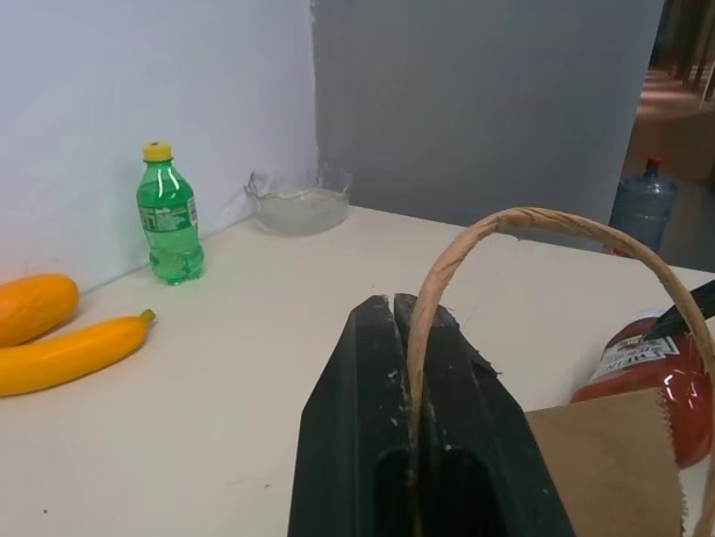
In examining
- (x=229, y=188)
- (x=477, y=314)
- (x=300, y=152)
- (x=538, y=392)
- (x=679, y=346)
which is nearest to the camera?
(x=679, y=346)

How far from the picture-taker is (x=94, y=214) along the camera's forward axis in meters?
0.521

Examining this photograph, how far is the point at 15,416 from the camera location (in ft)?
1.167

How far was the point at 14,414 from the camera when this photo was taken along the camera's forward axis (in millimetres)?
358

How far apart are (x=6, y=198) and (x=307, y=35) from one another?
1.771 feet

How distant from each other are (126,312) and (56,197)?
0.468 ft

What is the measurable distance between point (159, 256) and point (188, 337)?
0.427 ft

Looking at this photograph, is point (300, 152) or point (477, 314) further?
point (300, 152)

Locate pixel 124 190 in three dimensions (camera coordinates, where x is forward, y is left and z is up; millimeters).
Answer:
(547, 280, 95)

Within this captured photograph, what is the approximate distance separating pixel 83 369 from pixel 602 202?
732 millimetres

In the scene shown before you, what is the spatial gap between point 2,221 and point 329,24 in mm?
577

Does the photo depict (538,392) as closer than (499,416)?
No

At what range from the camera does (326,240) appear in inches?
26.06

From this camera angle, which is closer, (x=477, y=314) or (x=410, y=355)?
(x=410, y=355)

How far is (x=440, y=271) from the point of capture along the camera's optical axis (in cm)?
7.8

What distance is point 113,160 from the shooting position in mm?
528

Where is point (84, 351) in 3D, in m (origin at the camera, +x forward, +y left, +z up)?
(0.389, 0.235, -0.072)

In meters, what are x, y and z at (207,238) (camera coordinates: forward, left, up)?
(0.671, 0.220, 0.043)

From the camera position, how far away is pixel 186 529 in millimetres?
268

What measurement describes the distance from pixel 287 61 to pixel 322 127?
13.9 cm

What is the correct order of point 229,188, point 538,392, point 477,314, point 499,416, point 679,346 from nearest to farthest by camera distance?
1. point 499,416
2. point 679,346
3. point 538,392
4. point 477,314
5. point 229,188

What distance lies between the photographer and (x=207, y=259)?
1.996 ft

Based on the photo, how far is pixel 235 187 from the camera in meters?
0.706
